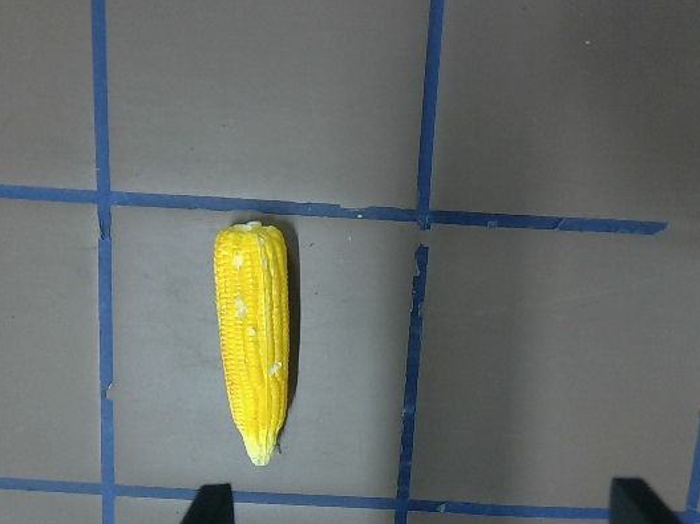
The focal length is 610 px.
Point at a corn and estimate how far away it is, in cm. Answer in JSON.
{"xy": [251, 276], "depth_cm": 42.0}
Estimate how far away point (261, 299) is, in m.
0.425
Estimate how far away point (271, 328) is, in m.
0.432
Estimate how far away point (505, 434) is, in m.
0.495
